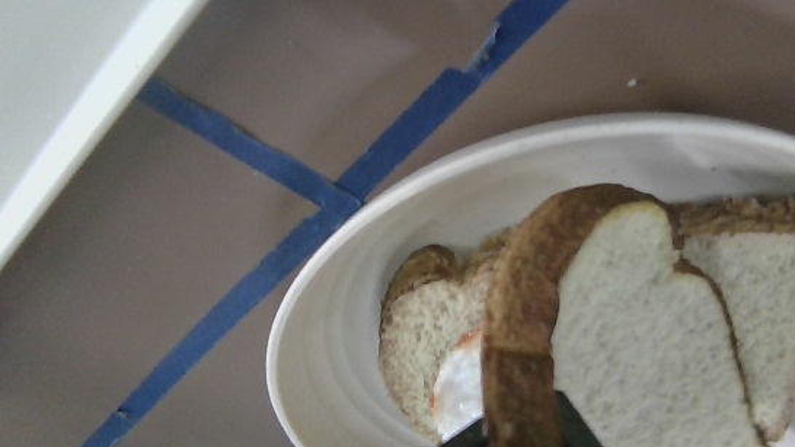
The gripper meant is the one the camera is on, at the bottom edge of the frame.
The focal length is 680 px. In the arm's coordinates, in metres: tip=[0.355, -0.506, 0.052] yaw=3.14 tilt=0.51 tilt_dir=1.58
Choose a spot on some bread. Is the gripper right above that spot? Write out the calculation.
Bread: pixel (775, 252)
Going straight down, the gripper lands at: (504, 257)
Offset right in the picture ≈ 0.071 m
Offset up in the picture ≈ 0.017 m
Picture right, in the arm's axes = (cos(yaw), sin(yaw)) = (cos(3.14), sin(3.14)) = (-1.000, 0.002)
Picture up, in the arm's axes = (-sin(yaw), cos(yaw)) = (-0.002, -1.000)
Move = offset right × picture right + offset up × picture up = 0.071 × (-1.000, 0.002) + 0.017 × (-0.002, -1.000) = (-0.071, -0.017) m
New position = tip + move = (0.355, -0.506) + (-0.071, -0.017) = (0.284, -0.523) m
Distance to move = √((-0.071)² + (-0.017)²) = 0.073 m
Lined up (within 0.02 m)? 0.073 ≥ 0.02, so no
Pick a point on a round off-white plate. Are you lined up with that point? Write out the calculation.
Round off-white plate: pixel (338, 412)
Going straight down, the gripper lands at: (504, 257)
Offset right in the picture ≈ -0.057 m
Offset up in the picture ≈ -0.055 m
Picture right, in the arm's axes = (cos(yaw), sin(yaw)) = (cos(3.14), sin(3.14)) = (-1.000, 0.002)
Picture up, in the arm's axes = (-sin(yaw), cos(yaw)) = (-0.002, -1.000)
Move = offset right × picture right + offset up × picture up = -0.057 × (-1.000, 0.002) + (-0.055) × (-0.002, -1.000) = (0.057, 0.055) m
New position = tip + move = (0.355, -0.506) + (0.057, 0.055) = (0.412, -0.451) m
Distance to move = √(0.057² + 0.055²) = 0.079 m
Lined up (within 0.02 m)? 0.079 ≥ 0.02, so no
